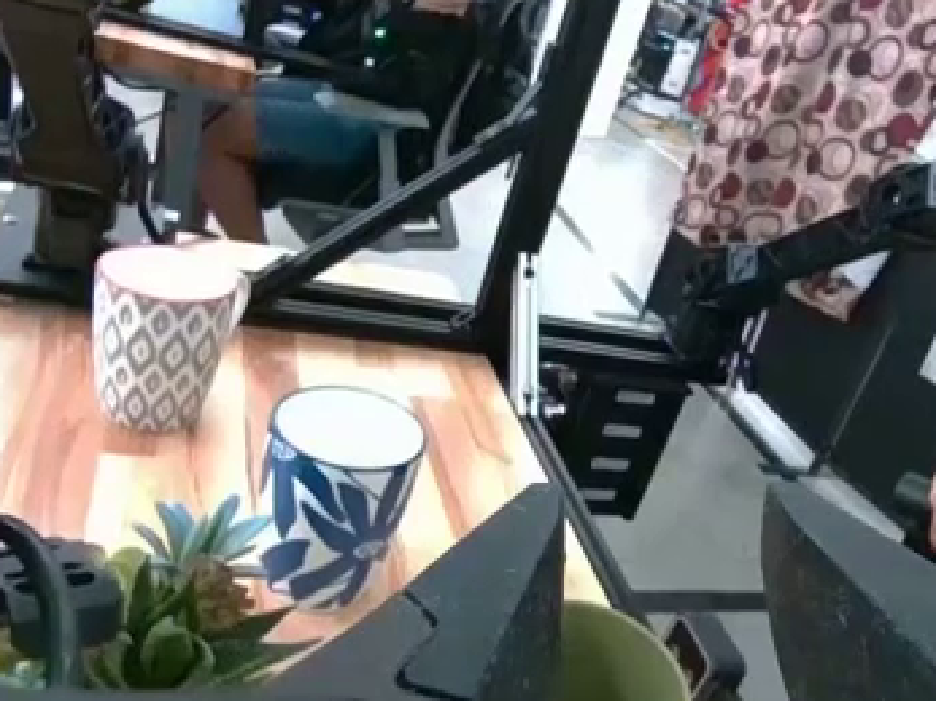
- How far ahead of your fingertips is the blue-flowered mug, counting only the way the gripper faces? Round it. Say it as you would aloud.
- Thirty-three centimetres
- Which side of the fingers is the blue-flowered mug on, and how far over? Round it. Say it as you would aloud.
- Fourteen centimetres to the left
